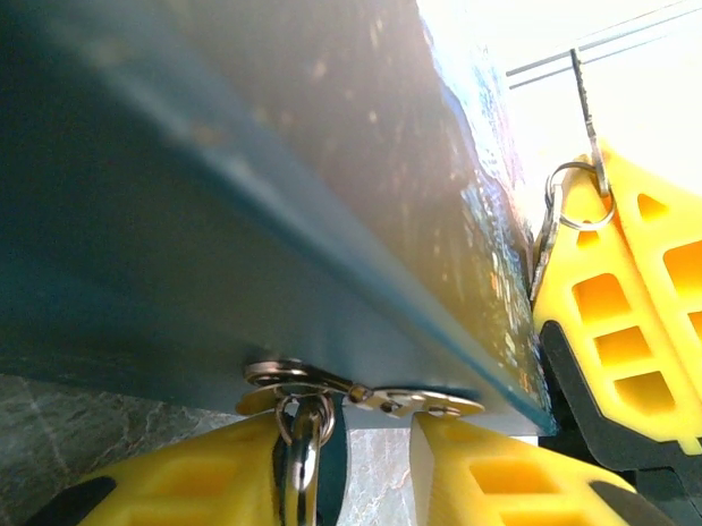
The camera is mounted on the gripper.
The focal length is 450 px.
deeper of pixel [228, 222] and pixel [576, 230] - pixel [576, 230]
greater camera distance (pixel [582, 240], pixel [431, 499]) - pixel [582, 240]
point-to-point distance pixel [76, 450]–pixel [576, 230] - 10.6 cm
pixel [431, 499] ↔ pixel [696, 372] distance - 5.9 cm
